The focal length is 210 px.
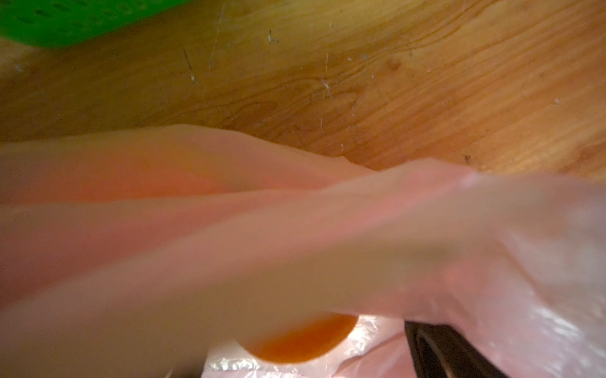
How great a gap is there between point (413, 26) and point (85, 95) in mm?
202

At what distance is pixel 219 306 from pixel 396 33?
193mm

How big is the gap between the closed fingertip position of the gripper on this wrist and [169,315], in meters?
0.085

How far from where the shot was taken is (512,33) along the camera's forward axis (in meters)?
0.149

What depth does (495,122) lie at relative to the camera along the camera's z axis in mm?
149

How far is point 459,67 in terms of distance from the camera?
0.145 metres

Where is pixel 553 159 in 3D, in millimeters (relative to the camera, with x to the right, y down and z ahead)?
(180, -15, 155)

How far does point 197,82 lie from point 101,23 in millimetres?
48

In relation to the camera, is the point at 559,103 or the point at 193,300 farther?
the point at 559,103

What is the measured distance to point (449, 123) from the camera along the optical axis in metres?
0.145

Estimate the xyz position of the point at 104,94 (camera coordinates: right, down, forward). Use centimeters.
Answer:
(-11.5, -4.6, 12.0)

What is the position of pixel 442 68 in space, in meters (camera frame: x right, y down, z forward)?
(0.091, -0.071, 0.143)

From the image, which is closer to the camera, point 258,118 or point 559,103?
point 258,118

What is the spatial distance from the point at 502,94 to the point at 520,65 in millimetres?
24

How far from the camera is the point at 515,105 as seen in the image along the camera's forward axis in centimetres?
15.0

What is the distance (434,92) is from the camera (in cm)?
14.3

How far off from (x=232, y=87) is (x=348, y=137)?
0.077 meters

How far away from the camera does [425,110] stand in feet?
0.469

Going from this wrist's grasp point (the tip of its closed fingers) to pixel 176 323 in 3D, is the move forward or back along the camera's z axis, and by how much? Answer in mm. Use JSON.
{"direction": "forward", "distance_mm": 28}

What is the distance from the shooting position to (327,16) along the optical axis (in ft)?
0.438

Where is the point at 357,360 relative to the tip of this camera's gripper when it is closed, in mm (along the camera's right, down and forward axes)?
(32, 57, 43)

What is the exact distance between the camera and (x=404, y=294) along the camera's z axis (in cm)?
13.8

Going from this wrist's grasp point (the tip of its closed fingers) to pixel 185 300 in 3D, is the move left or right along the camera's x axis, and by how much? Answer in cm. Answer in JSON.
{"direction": "left", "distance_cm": 7.0}

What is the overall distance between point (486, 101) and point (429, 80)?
1.77 inches
